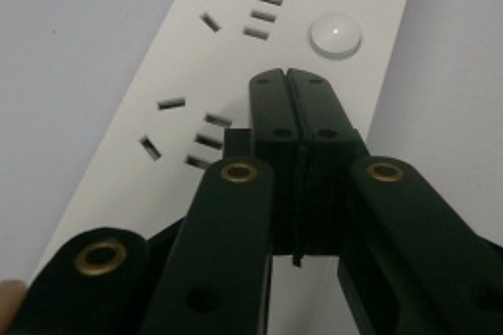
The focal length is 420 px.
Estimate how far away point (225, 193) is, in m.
0.070
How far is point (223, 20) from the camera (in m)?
0.128
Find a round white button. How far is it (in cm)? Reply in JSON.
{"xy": [334, 36], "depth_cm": 12.1}
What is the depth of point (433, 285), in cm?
5.2
